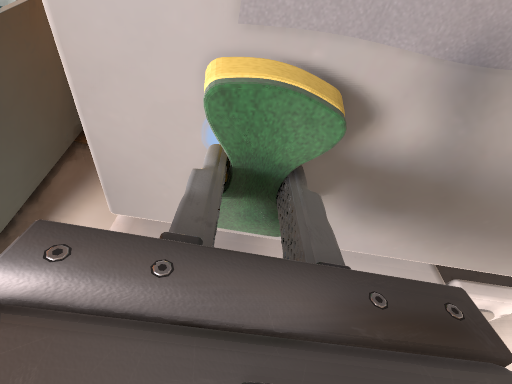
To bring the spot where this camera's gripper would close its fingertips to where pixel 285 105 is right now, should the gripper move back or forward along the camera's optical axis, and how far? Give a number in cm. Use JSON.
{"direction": "back", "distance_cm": 4.3}

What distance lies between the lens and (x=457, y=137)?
19.2 cm

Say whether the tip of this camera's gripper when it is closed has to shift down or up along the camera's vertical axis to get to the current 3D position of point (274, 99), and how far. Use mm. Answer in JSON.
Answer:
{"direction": "up", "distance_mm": 23}

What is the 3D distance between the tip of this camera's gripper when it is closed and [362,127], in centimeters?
9.0

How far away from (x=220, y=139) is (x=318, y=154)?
1.72 inches

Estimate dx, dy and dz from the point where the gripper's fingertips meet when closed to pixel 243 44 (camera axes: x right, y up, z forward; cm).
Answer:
(-0.5, 7.0, 0.1)

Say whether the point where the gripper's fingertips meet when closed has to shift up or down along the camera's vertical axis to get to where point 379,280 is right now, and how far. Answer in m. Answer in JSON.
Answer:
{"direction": "down", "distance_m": 0.036}

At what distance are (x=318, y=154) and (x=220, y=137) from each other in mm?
44

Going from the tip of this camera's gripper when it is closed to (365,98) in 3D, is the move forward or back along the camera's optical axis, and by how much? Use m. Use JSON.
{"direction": "forward", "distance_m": 0.021}

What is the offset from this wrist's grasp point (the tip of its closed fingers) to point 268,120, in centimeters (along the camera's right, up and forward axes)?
(0.7, 1.7, -3.8)

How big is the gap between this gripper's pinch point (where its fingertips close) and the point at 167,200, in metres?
0.139

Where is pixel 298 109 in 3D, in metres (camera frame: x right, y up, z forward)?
(0.017, 0.033, 0.110)

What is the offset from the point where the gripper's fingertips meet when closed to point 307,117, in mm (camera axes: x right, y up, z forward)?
(23, 17, -41)

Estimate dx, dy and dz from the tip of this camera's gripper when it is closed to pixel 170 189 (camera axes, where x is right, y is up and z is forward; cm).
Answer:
(-7.7, -1.1, 9.7)

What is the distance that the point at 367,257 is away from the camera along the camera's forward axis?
0.384 meters

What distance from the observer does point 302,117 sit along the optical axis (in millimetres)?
112

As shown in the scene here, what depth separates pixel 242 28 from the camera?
0.147 metres

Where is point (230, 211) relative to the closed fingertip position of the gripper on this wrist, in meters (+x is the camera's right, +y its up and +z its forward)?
(-0.013, -0.025, 0.006)

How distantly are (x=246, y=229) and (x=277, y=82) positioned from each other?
0.315 feet

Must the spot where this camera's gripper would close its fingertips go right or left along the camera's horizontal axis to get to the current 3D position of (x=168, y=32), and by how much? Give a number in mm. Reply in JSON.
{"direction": "left", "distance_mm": 47}
